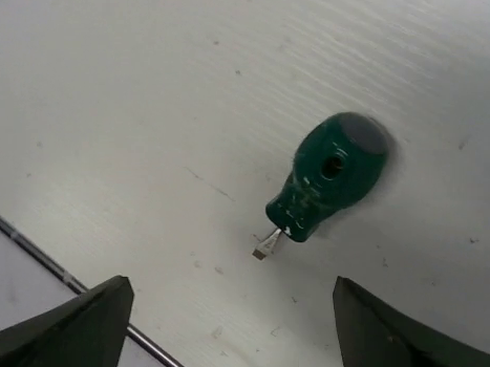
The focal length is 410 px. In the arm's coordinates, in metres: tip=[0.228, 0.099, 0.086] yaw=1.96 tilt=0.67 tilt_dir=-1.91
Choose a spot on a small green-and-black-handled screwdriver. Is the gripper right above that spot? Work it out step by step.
Small green-and-black-handled screwdriver: pixel (340, 159)
Going straight down, the gripper lands at: (290, 236)
Offset right in the image ≈ 0.021 m
Offset up in the image ≈ 0.039 m
Image right, in the arm's axes = (cos(yaw), sin(yaw)) = (cos(1.96), sin(1.96)) = (-0.379, 0.925)
Image up, in the arm's axes = (-sin(yaw), cos(yaw)) = (-0.925, -0.379)
Move = offset right · image right + offset up · image up = 0.021 · (-0.379, 0.925) + 0.039 · (-0.925, -0.379) = (-0.044, 0.005) m
Goal = tip + move = (0.228, 0.099) + (-0.044, 0.005) = (0.184, 0.104) m
Distance to move = √((-0.044)² + 0.005²) = 0.044 m
Lined up (within 0.02 m)? 0.044 ≥ 0.02, so no
